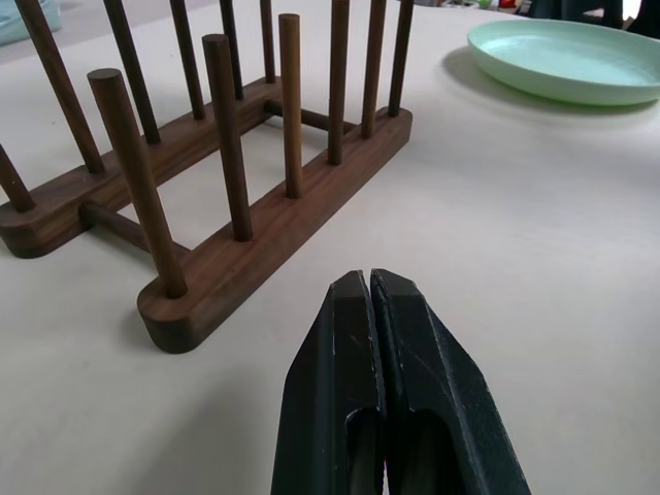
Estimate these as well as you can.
The surface at (306,261) or the surface at (366,302), which one's closer?
surface at (366,302)
What is the distance between the camera and the surface at (651,133) (cm)? No need to be exact. Leave out the unit.
30
Determine whether the surface at (541,100) is positioned at a distance of less than 60cm from the camera. Return a boolean.
True
What's the z-distance of the surface at (378,152) from the camera (cm)? No need to be exact. Leave out the unit.
25
The surface at (236,293) — depth (cm)? No need to be exact. Leave out the unit.
17
Compute the depth of the surface at (282,264) in camera coordinates. [cm] No need to be exact. Leave out the unit.
19
Next, the distance between the surface at (306,261) and the surface at (366,302). [cm] No need to be exact. Leave out the unit.
11
Could you work out the distance between the surface at (651,133) and the surface at (378,152) (cm)? No need to be exact. Leave out the unit.
21
